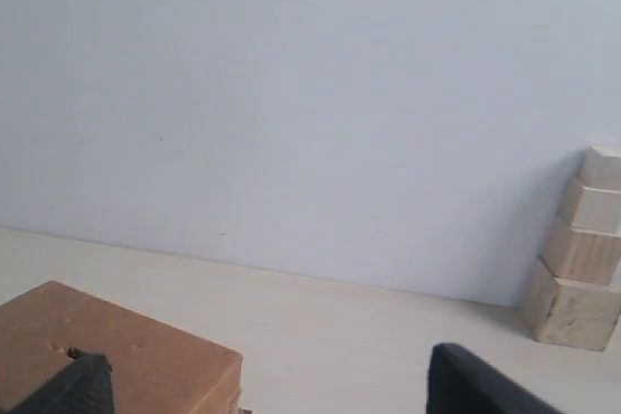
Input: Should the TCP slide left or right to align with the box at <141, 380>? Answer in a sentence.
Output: The answer is left.
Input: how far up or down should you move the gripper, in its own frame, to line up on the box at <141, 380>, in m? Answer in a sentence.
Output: Move 0.153 meters down.
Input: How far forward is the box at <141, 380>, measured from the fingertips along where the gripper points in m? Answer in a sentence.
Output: It's 0.223 meters.
